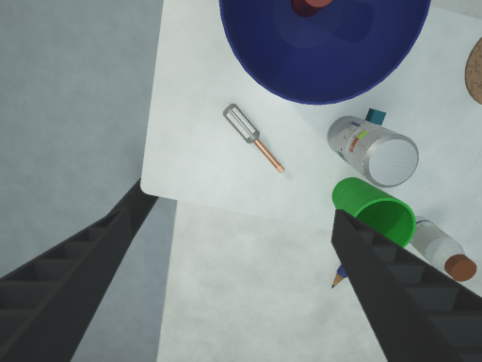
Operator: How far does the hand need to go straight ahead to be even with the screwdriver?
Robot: 25.9 cm
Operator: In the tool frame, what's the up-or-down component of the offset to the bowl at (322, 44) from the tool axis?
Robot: Up: 9.1 cm
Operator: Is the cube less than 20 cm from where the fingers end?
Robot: No
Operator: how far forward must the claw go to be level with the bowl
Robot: 27.9 cm
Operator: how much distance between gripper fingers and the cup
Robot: 32.6 cm
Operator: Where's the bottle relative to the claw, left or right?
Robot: Right
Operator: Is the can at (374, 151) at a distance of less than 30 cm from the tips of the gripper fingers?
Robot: Yes
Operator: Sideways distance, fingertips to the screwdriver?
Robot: Right: 1.9 cm
